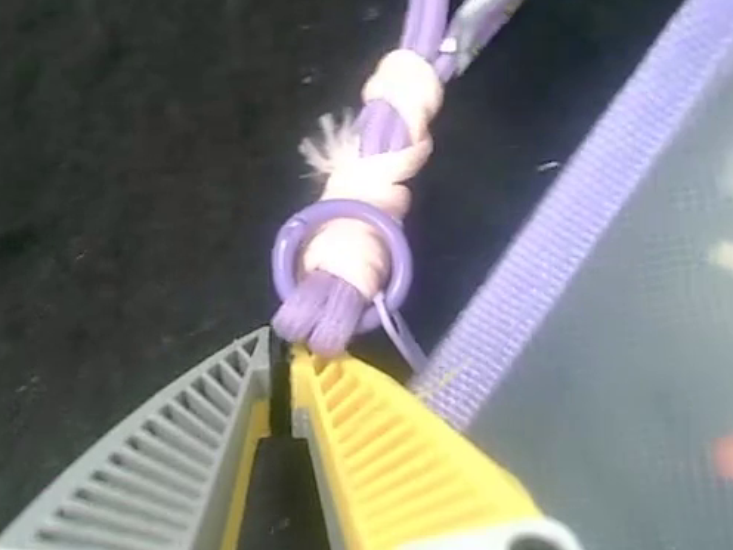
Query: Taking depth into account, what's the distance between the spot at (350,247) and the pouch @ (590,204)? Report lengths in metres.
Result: about 0.048 metres
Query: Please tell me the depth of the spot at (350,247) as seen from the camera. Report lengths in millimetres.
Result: about 124 millimetres
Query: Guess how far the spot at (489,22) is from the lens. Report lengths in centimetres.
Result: about 13.9 centimetres
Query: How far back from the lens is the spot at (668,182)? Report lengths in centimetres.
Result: about 14.1 centimetres
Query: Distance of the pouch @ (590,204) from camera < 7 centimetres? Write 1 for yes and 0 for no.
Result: 0
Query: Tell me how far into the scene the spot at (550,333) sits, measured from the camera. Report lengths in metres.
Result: about 0.136 metres
